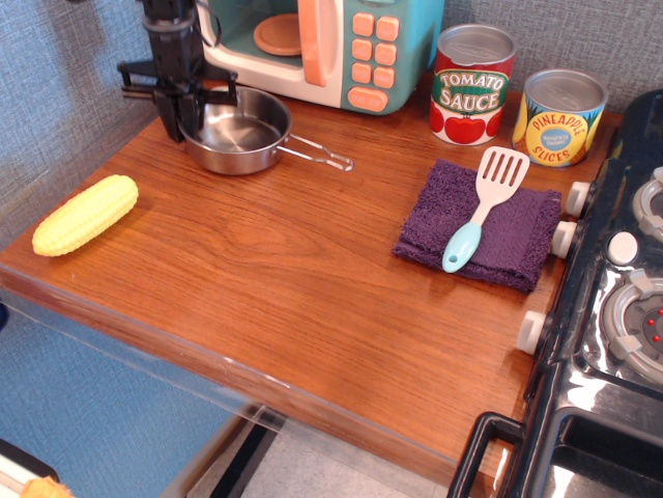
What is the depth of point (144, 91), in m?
0.540
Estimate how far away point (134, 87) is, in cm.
53.9
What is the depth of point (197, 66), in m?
0.531
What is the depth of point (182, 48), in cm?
50.1
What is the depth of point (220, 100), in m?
0.537
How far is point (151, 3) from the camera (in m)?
0.478
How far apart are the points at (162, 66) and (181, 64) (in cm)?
1.7
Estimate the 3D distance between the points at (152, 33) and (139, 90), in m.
0.061
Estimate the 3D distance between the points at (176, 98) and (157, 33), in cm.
6.1
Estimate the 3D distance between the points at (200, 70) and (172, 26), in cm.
5.0
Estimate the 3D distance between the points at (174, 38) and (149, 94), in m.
0.065
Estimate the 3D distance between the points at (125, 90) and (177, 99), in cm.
4.5
